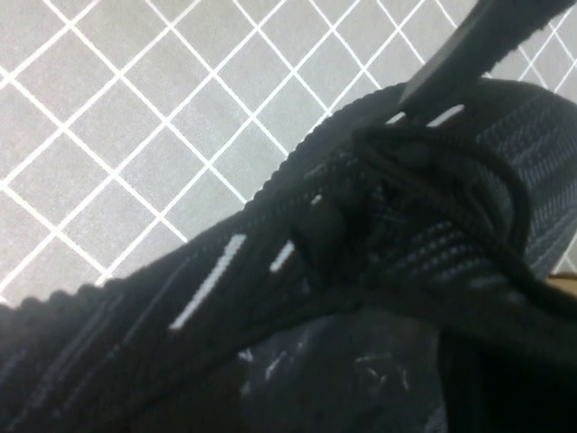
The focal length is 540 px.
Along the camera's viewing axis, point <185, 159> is 35.5 cm out.
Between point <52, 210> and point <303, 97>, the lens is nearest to point <52, 210>.
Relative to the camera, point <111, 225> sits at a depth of 33.4 cm.
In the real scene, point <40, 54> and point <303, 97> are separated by 17.5 cm, point to point.
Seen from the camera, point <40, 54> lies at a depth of 31.6 cm.
